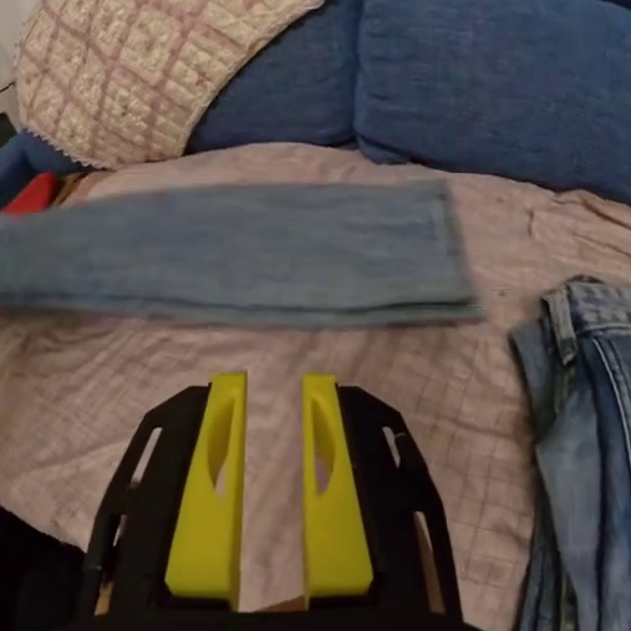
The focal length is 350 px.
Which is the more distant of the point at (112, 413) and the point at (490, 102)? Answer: point at (490, 102)
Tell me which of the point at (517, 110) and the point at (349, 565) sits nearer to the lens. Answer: point at (349, 565)
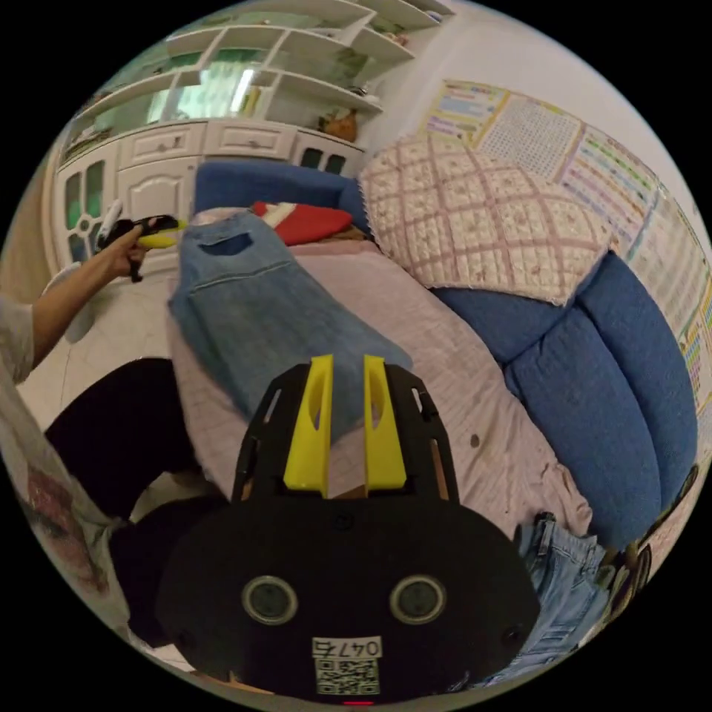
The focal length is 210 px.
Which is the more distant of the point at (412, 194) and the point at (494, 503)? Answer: point at (412, 194)
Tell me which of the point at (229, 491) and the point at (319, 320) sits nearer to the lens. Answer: point at (229, 491)
